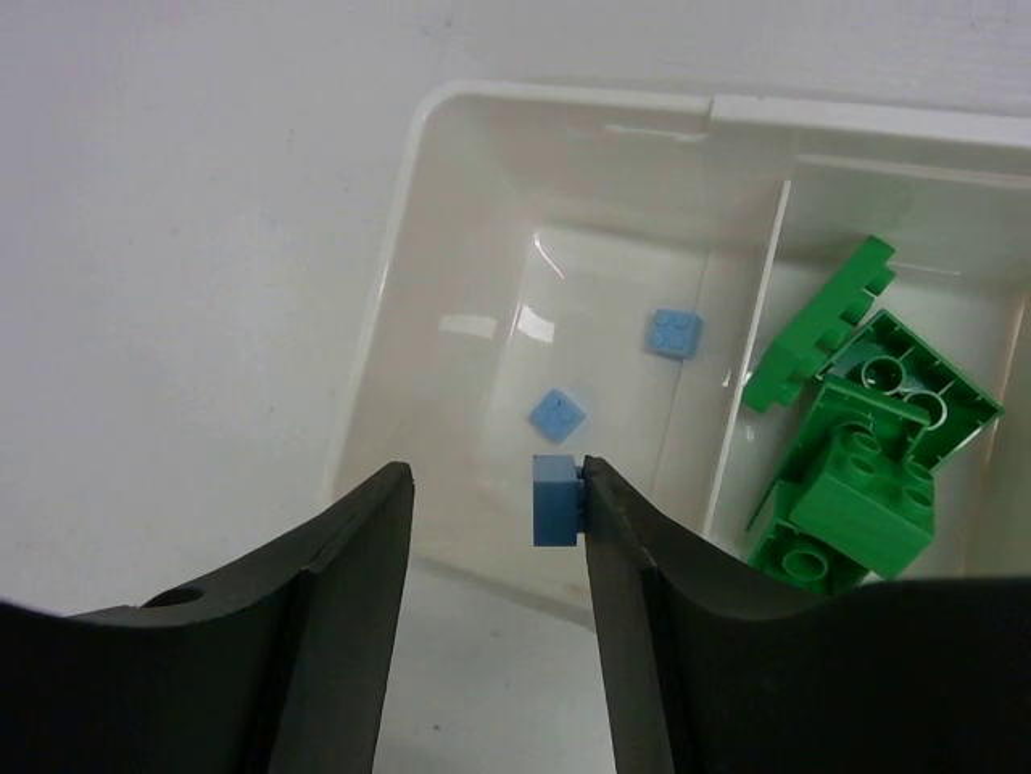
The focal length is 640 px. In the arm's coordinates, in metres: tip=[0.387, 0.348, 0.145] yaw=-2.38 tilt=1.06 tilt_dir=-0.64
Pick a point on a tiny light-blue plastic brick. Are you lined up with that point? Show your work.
Tiny light-blue plastic brick: at (558, 499)
Spot straight below the gripper: (588, 481)
Offset right in the picture ~ 0.014 m, ignoring height (the point only appears left of the landing spot because of the viewpoint)
Offset up in the picture ~ -0.005 m
Picture right, in the arm's axes = (cos(yaw), sin(yaw)) = (cos(-2.38), sin(-2.38)) = (-0.724, -0.690)
Picture up, in the arm's axes = (-sin(yaw), cos(yaw)) = (0.690, -0.724)
Move = offset right * picture right + offset up * picture up = 0.014 * (-0.724, -0.690) + (-0.005) * (0.690, -0.724) = (-0.014, -0.006) m
Goal = tip + move = (0.387, 0.348) + (-0.014, -0.006) = (0.373, 0.342) m
Distance to move = sqrt((-0.014)**2 + (-0.006)**2) = 0.015 m
Lined up (within 0.02 m)? 0.015 < 0.02, so yes
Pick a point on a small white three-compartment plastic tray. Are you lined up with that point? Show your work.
Small white three-compartment plastic tray: at (546, 102)
Spot straight below the gripper: (588, 481)
Offset right in the picture ~ 0.010 m, ignoring height (the point only appears left of the landing spot because of the viewpoint)
Offset up in the picture ~ 0.106 m
Picture right, in the arm's axes = (cos(yaw), sin(yaw)) = (cos(-2.38), sin(-2.38)) = (-0.724, -0.690)
Picture up, in the arm's axes = (-sin(yaw), cos(yaw)) = (0.690, -0.724)
Move = offset right * picture right + offset up * picture up = 0.010 * (-0.724, -0.690) + 0.106 * (0.690, -0.724) = (0.066, -0.084) m
Goal = tip + move = (0.387, 0.348) + (0.066, -0.084) = (0.453, 0.264) m
Distance to move = sqrt(0.066**2 + (-0.084)**2) = 0.107 m
Lined up (within 0.02 m)? 0.107 >= 0.02, so no
